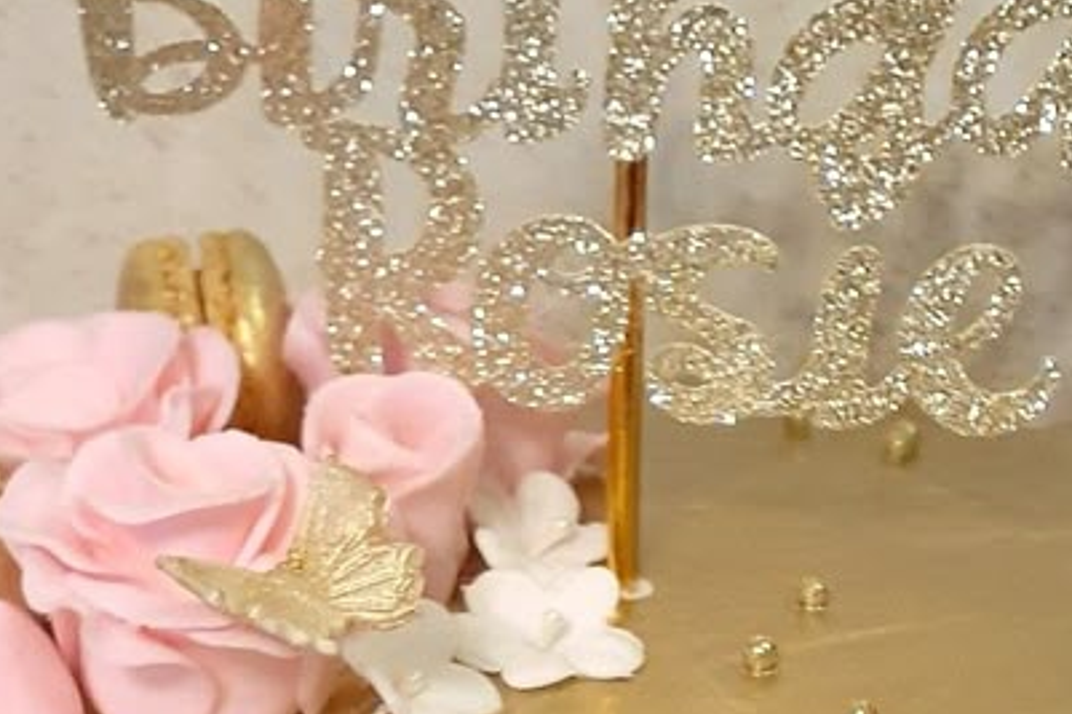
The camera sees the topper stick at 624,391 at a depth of 49.6 centimeters.
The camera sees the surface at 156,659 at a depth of 44.9 centimeters.
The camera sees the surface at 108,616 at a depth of 44.7 centimeters.
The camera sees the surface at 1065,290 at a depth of 61.5 centimeters.
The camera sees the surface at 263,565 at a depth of 45.3 centimeters.
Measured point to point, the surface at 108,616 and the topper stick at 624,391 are 8.3 centimeters apart.
